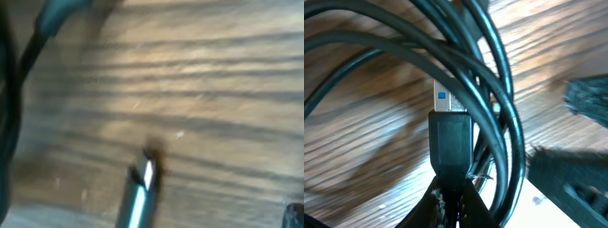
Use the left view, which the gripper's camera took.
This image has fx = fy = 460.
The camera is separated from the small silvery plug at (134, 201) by 14.2 centimetres.
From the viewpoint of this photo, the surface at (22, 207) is 18.3 centimetres away.
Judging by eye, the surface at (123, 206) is 14.6 centimetres from the camera.
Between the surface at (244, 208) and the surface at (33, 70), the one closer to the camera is the surface at (244, 208).
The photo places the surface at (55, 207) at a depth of 17.0 centimetres.
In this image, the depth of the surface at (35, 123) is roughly 16.5 centimetres.
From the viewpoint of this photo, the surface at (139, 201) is 14.1 centimetres away.
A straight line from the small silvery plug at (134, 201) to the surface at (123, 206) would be 0.6 centimetres long.
